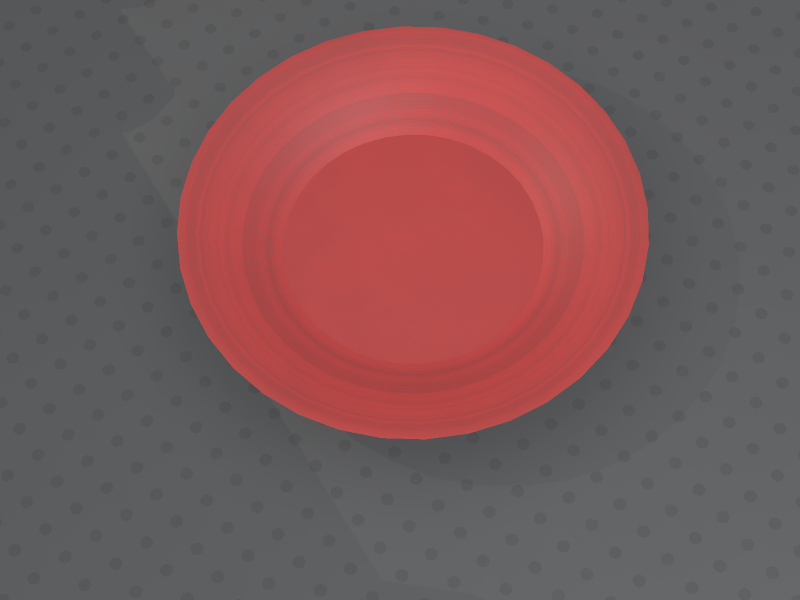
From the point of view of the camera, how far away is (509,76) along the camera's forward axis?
727 mm

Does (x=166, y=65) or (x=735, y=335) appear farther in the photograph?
(x=166, y=65)

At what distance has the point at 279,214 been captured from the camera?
2.349 feet

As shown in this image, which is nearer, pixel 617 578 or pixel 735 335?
pixel 617 578

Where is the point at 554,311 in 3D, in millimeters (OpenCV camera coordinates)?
(58, 4, 691)

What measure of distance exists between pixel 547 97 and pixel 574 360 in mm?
116

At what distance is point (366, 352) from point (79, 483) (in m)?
0.12

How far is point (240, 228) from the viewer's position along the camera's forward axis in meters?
0.71

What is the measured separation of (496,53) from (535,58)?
0.02 m

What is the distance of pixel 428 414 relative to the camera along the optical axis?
0.66 metres

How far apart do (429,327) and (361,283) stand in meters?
0.03

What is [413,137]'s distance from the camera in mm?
733

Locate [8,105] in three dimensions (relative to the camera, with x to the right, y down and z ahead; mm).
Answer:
(-160, -80, 748)

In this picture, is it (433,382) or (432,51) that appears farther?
(432,51)

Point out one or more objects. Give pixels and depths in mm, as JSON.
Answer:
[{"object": "plate", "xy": [413, 232], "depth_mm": 713}]

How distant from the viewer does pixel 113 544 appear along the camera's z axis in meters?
0.66

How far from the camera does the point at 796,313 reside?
0.70 m

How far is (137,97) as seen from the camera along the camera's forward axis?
748 mm
